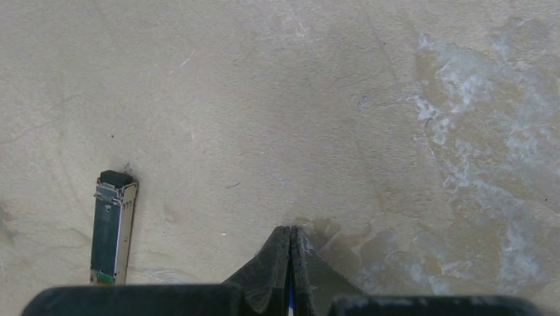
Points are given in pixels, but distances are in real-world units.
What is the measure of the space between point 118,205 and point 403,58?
0.130 meters

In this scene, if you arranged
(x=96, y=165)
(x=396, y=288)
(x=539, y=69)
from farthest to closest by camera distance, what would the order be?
(x=96, y=165)
(x=396, y=288)
(x=539, y=69)

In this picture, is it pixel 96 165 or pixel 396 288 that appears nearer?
pixel 396 288

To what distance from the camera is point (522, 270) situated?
0.134m

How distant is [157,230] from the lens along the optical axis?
0.166 meters

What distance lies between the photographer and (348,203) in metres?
0.145

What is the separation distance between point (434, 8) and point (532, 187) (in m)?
0.075

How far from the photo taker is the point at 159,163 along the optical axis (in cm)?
16.1

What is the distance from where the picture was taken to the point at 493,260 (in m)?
0.136

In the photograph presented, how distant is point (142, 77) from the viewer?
156 millimetres

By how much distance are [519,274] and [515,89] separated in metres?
0.071

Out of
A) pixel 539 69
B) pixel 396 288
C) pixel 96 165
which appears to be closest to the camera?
pixel 539 69

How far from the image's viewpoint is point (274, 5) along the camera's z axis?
0.460 feet

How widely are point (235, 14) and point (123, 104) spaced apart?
0.206ft

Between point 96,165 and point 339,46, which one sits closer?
point 339,46

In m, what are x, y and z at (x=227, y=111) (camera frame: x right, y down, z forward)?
(-0.022, -0.019, 0.150)

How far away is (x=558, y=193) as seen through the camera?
0.127 metres

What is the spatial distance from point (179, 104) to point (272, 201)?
0.057 m

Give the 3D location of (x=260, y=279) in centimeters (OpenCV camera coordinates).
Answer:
(-0.5, 2.9, 8.5)

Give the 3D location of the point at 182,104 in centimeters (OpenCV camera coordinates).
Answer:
(-4.1, -2.2, 15.4)

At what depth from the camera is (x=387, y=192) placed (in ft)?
0.462

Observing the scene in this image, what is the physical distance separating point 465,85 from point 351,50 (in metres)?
0.044

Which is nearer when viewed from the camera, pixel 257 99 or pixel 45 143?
pixel 257 99
